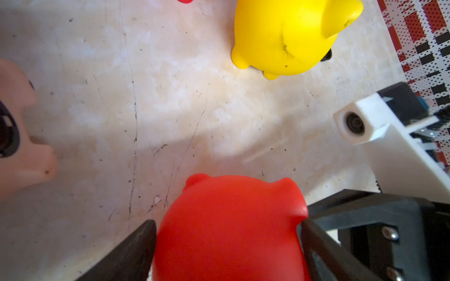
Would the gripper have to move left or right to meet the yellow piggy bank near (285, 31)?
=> My answer: right.
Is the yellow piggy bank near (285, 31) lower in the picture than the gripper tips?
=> No.
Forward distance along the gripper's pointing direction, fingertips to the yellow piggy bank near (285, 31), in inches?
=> Approximately 4 in.
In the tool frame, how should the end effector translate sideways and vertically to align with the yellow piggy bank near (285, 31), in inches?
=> It's 2 in right and 4 in up in the gripper's frame.
